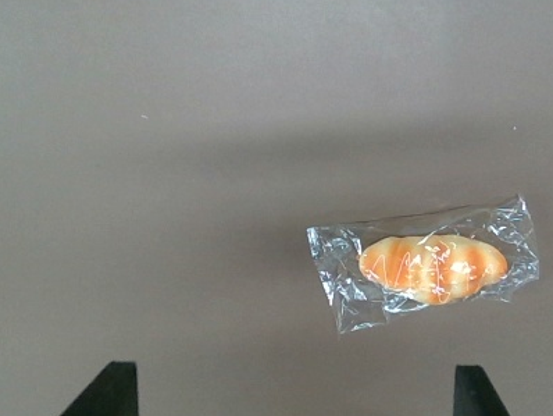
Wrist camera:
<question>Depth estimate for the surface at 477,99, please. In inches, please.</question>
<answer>Approximately 17.9 in.</answer>
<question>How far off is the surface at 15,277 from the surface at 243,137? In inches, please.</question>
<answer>Approximately 10.3 in.</answer>
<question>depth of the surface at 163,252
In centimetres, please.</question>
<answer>Approximately 52.5 cm.</answer>
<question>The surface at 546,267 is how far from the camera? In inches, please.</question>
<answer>Approximately 19.2 in.</answer>
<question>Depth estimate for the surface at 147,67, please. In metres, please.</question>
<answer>Approximately 0.481 m.</answer>
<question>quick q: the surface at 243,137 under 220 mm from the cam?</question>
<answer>No.</answer>
